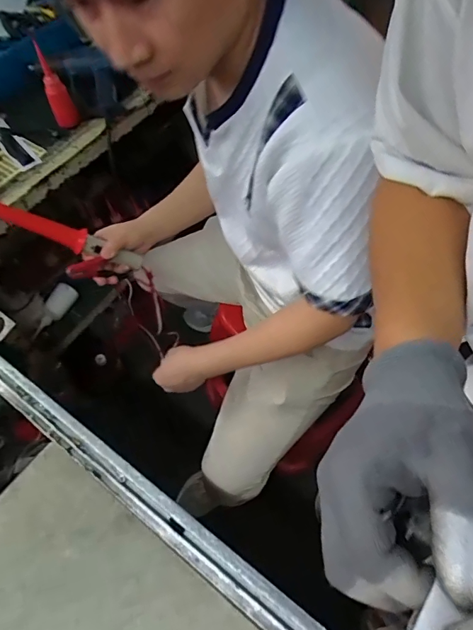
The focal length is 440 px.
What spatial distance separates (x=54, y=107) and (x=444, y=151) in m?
0.842

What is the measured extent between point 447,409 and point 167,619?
0.439 metres

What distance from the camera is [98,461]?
0.587 metres

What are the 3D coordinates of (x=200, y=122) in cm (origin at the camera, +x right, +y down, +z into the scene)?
(-4.5, -24.5, 55.4)

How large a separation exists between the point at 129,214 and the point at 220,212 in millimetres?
680

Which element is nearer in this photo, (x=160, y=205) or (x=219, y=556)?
(x=219, y=556)

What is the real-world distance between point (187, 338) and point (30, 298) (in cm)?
56.8

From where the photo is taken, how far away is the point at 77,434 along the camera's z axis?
607mm

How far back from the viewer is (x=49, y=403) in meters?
0.631

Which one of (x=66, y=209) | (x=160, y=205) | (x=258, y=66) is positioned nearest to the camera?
(x=258, y=66)

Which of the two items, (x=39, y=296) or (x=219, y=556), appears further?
(x=39, y=296)

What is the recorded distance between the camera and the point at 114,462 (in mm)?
585

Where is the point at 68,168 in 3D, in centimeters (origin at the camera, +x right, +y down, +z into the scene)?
(-35.4, -30.8, 92.0)

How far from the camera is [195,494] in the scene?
1144mm

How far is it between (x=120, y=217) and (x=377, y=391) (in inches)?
45.50

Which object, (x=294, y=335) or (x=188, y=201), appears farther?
(x=188, y=201)

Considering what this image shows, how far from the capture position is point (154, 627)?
1.581 ft

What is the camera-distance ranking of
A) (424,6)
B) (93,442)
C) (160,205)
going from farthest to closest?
1. (160,205)
2. (93,442)
3. (424,6)

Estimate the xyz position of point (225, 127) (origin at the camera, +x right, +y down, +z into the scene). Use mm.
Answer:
(-13, -218, 506)

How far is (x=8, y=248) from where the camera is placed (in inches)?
39.56

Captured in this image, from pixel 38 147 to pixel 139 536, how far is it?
81.6 cm

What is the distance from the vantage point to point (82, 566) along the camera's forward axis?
0.521 meters

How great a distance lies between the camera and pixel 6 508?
0.555 m
